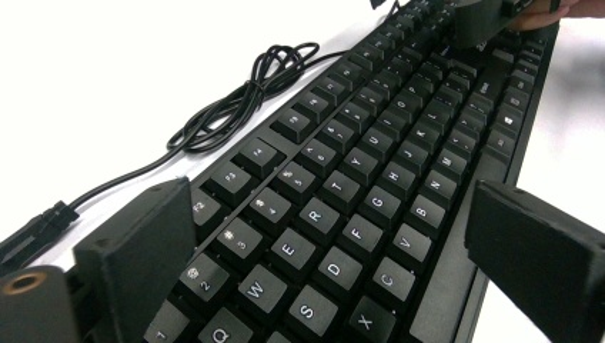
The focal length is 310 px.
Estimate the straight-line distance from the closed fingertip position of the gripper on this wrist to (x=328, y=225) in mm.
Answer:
23

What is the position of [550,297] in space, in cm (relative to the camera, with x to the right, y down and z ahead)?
(5.2, 2.7, 6.4)

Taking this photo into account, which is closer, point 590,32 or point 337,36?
point 337,36

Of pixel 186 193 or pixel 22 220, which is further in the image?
pixel 22 220

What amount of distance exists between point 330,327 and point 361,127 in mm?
102

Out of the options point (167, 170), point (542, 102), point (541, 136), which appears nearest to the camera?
point (167, 170)

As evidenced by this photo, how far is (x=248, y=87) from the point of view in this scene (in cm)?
19.0

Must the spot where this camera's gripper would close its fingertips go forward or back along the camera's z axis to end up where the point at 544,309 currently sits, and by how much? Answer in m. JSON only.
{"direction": "back", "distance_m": 0.047}

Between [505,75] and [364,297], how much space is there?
0.207 meters

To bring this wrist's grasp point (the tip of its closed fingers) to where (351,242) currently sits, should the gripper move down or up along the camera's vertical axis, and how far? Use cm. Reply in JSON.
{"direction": "down", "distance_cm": 2.3}

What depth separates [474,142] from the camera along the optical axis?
0.174 meters

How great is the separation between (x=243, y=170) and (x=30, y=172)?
10.8 centimetres

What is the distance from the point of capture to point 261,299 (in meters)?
0.108

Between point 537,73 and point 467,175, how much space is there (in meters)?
0.140

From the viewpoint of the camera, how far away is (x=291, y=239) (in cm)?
12.4

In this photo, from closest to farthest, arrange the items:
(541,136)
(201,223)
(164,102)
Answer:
(201,223), (164,102), (541,136)

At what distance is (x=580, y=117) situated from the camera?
232 millimetres

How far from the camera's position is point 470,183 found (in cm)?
15.6

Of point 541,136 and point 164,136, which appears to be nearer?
point 164,136

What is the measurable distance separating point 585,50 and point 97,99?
1.400ft

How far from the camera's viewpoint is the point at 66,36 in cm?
22.2

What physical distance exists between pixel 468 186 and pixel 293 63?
0.485 ft

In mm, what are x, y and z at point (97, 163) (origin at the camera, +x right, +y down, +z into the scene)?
(-105, -4, 159)

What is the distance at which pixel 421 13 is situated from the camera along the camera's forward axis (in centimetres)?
26.3

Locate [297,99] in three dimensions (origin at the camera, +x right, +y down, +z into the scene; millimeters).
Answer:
(-2, -41, 179)

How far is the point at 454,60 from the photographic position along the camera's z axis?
0.225 meters

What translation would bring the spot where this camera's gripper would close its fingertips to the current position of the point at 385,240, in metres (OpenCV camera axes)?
(0.026, 0.024, 0.021)
